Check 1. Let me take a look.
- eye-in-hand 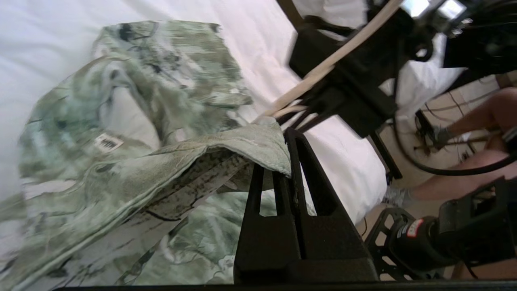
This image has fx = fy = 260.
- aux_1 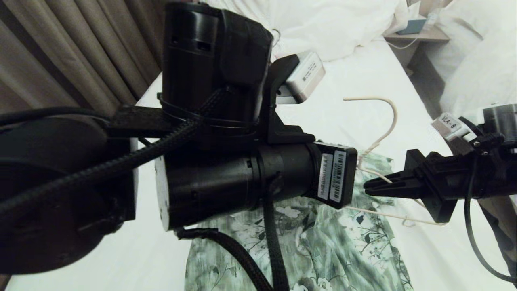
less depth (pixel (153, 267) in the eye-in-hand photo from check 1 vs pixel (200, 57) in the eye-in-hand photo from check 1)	Pixel (153, 267) in the eye-in-hand photo from check 1
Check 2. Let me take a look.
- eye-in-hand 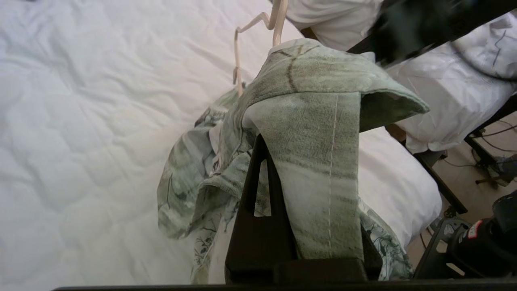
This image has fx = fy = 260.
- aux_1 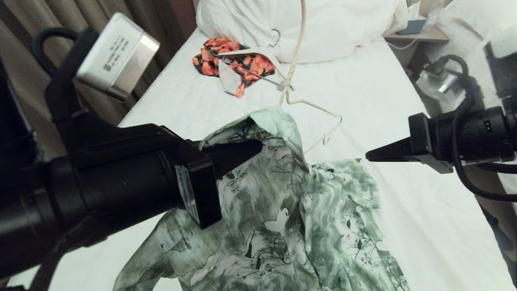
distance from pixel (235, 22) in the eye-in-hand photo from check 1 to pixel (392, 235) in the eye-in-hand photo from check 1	523 millimetres
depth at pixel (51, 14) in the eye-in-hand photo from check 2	513 millimetres
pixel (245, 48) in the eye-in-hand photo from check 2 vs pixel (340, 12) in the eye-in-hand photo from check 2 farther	Pixel (340, 12) in the eye-in-hand photo from check 2
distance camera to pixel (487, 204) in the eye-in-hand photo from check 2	1418 millimetres
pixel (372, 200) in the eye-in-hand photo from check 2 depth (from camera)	517 millimetres
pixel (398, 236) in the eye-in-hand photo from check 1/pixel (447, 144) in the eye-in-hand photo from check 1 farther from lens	Pixel (447, 144) in the eye-in-hand photo from check 1
